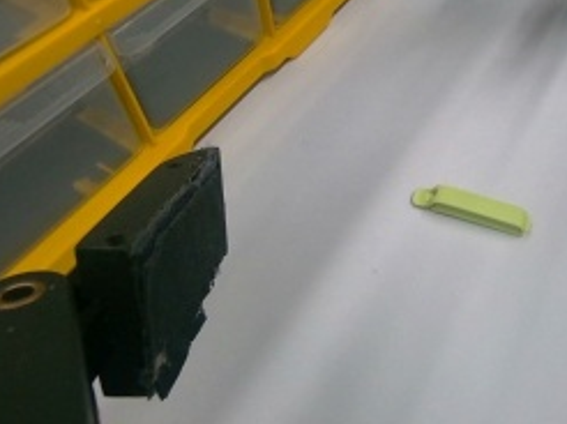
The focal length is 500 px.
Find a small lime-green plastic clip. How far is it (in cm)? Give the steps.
Pixel: (448, 199)
Edge pixels: (417, 191), (529, 224)
Apparent size = √((529 − 417)² + (224 − 191)²) = 117 px
Actual size ≈ 6.6 cm
Distance from the camera = focal length × actual size ÷ apparent size = 500 × 6.6 ÷ 117 = 28.2 cm
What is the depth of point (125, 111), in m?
0.278
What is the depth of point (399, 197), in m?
0.303
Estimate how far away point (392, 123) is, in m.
0.343
